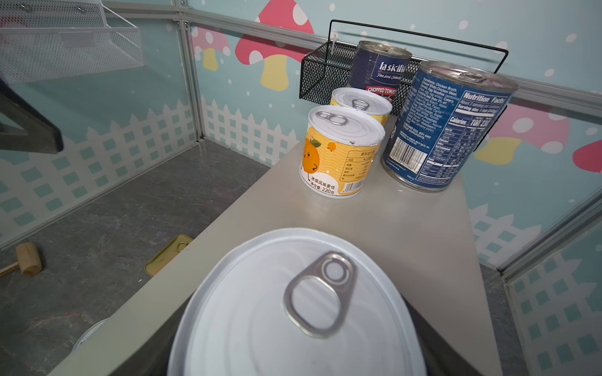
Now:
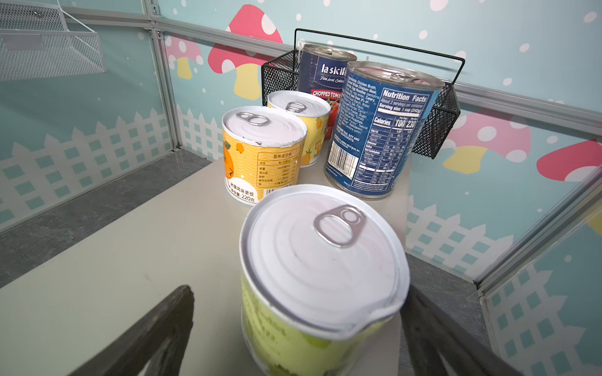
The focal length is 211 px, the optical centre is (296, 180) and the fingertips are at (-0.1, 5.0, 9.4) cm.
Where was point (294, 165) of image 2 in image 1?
[371, 161]
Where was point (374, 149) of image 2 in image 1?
[445, 146]
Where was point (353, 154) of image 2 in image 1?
[422, 150]
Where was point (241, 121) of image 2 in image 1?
[323, 120]
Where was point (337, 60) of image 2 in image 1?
[396, 58]
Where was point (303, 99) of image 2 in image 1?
[363, 97]
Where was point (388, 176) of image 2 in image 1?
[453, 171]
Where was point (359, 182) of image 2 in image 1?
[424, 176]
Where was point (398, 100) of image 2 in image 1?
[478, 102]
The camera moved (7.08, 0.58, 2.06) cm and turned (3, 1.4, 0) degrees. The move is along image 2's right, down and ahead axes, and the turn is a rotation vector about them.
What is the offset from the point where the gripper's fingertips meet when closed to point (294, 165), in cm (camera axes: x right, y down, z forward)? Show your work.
In image 1: (371, 161)
Lens distortion: small
With the camera's turn undone = (371, 161) rotated by (-3, -1.4, 0) degrees = (365, 172)
Parallax in x = 365 - 294 = 71 px
Pixels from centre = 365 - 296 = 69 px
Depth = (focal length · move right - pixels from centre · move ahead) / parallax = (211 · 7.08 - 69 · 2.06) / 71 = (1493.88 - 142.14) / 71 = 1351.74 / 71 = 19.0 cm
Right of the camera ≈ -0.2 cm
Down from the camera ≈ -1.2 cm
Offset = (right, down, depth) - fingertips = (-0.2, -1.2, 19.0) - (-0.1, 5.0, 9.4) = (-0.1, -6.2, 9.6) cm
Between the fingers? no
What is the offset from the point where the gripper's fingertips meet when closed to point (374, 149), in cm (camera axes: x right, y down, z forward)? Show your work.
In image 1: (445, 146)
Lens distortion: small
With the camera's turn undone = (445, 146) rotated by (-3, -1.4, 0) degrees = (436, 158)
Parallax in x = 436 - 374 = 62 px
Pixels from centre = 436 - 296 = 140 px
Depth = (focal length · move right - pixels from centre · move ahead) / parallax = (211 · 7.08 - 140 · 2.06) / 62 = (1493.88 - 288.4) / 62 = 1205.48 / 62 = 19.4 cm
Right of the camera ≈ 7.2 cm
Down from the camera ≈ -2.7 cm
Offset = (right, down, depth) - fingertips = (7.2, -2.7, 19.4) - (-0.1, 5.0, 9.4) = (7.3, -7.7, 10.0) cm
Between the fingers? no
